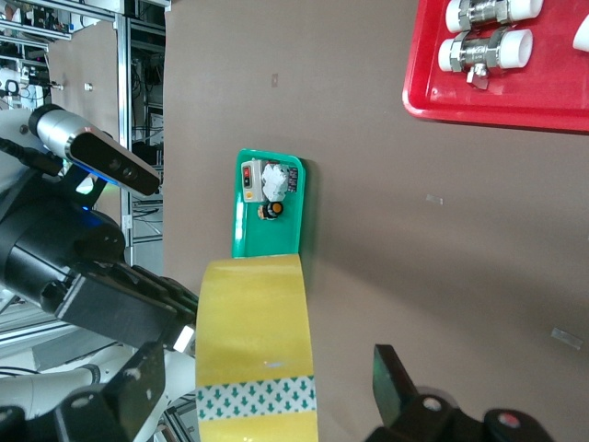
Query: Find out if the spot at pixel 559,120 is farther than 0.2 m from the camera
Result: Yep
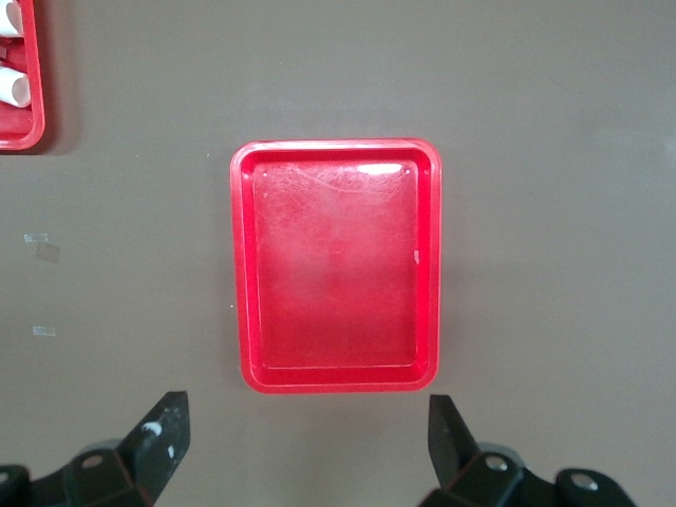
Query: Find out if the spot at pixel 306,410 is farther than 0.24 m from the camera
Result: Yep
